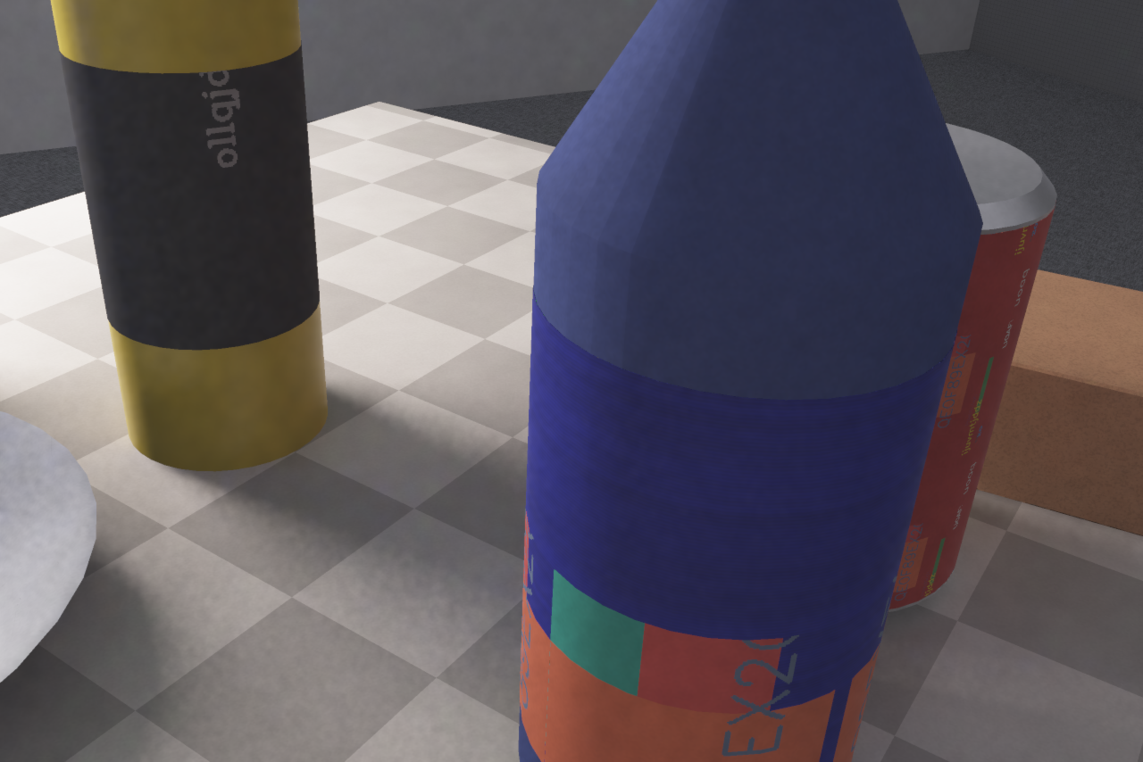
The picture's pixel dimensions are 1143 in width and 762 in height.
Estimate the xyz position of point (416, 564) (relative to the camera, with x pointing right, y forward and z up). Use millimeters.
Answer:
(-40, 292, -48)

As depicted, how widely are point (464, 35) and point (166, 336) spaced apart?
2924mm

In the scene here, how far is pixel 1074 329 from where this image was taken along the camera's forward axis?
331mm

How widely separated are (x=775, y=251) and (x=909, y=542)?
0.142m

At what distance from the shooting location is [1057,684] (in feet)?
0.868

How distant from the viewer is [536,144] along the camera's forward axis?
59.8 centimetres

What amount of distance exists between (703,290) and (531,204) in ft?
1.237

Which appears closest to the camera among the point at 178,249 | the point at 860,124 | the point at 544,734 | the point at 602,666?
the point at 860,124

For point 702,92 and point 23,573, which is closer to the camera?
point 702,92

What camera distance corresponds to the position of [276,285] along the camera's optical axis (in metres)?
0.306

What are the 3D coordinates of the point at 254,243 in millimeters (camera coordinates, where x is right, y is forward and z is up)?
(-84, 296, 37)

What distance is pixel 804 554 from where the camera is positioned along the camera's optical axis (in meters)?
0.172

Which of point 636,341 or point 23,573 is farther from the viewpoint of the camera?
point 23,573

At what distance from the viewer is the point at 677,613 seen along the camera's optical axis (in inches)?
7.04

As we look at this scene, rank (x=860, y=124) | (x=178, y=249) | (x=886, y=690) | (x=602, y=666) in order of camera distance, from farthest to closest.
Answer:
(x=178, y=249)
(x=886, y=690)
(x=602, y=666)
(x=860, y=124)

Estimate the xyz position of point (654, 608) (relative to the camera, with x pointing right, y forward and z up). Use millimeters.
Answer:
(13, 180, -37)

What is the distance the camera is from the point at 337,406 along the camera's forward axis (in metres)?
0.358

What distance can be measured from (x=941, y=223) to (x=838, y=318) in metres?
0.021

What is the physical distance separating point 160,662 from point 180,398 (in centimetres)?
8.2

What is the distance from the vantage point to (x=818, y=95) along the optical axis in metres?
0.149

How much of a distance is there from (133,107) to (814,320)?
0.192 m

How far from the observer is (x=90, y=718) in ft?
0.793
